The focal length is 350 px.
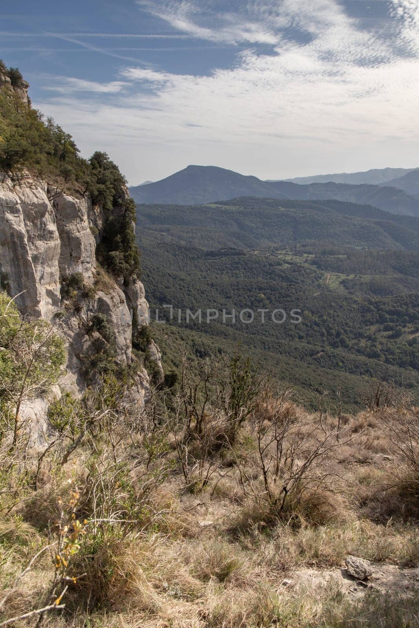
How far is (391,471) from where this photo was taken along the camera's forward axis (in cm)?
576

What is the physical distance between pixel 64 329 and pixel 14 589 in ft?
73.2

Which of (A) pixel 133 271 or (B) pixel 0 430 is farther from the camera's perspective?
(A) pixel 133 271

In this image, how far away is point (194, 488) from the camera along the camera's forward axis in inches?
230

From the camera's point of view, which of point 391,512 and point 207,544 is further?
point 391,512

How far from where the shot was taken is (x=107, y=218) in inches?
1144

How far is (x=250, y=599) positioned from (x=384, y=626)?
1108 mm

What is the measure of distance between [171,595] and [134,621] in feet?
1.44

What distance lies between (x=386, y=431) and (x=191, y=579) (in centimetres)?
623

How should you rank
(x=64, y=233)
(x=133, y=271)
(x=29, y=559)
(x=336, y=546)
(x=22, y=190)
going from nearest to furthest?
1. (x=29, y=559)
2. (x=336, y=546)
3. (x=22, y=190)
4. (x=64, y=233)
5. (x=133, y=271)

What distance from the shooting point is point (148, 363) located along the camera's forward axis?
101 ft

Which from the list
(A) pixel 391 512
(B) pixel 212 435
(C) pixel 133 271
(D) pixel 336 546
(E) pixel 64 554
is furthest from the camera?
(C) pixel 133 271

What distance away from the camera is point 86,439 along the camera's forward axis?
23.2 ft

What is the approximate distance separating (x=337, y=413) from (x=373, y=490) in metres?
6.46

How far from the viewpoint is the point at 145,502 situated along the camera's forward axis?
4199 mm

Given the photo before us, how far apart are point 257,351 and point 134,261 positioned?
43.8 m

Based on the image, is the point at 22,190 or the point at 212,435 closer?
the point at 212,435

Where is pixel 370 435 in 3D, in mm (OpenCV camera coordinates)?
(3981, 2988, 8578)

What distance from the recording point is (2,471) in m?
4.21

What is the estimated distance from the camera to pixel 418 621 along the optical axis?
9.41 ft

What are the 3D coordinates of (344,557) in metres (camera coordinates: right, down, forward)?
(1.56, 2.81, 4.02)

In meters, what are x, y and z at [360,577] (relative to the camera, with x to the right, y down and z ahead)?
(1.60, 2.80, 3.69)

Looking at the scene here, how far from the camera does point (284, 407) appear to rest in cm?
990
